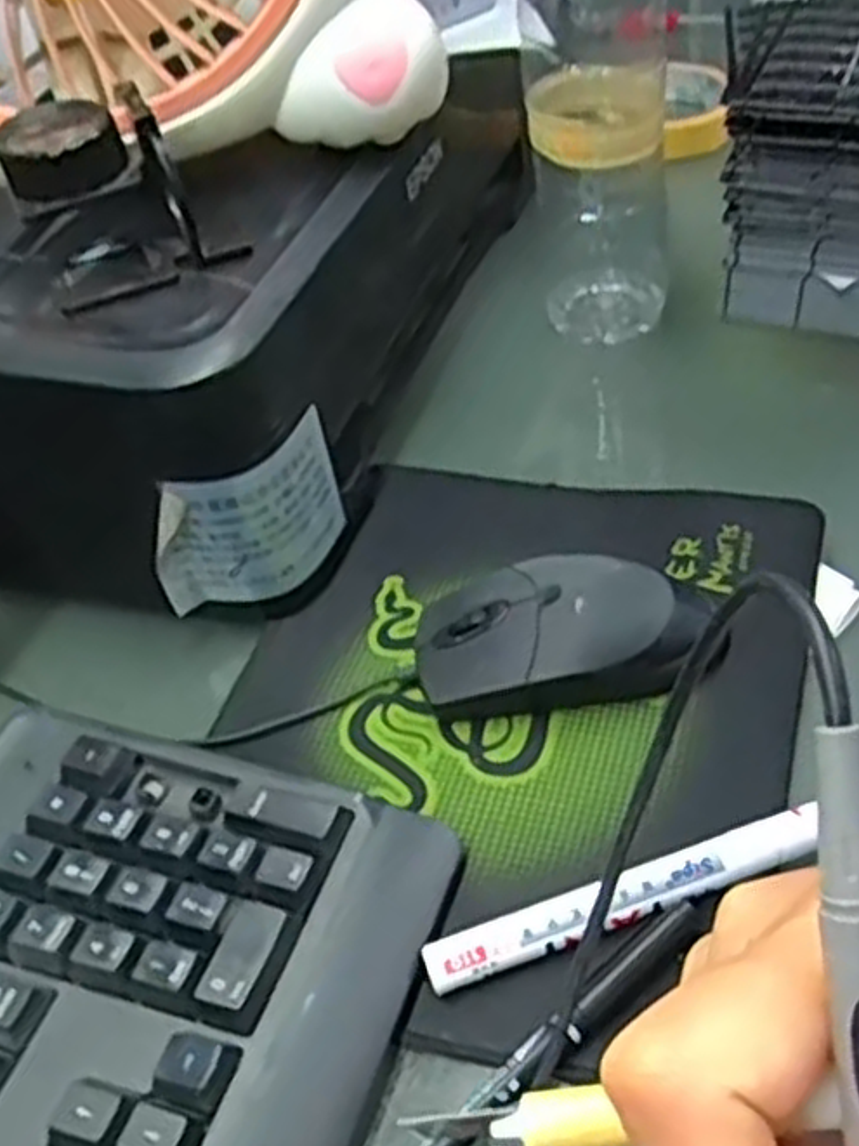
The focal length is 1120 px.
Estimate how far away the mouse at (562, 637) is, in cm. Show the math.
Opposite edges: (416, 649), (711, 613)
Physical size ≈ 10.9 cm
Size in the image = √((711 - 416)² + (649 - 613)²) = 297 px
Distance from the camera = focal length × physical size / size in the image = 1120 × 10.9 / 297 = 41.1 cm
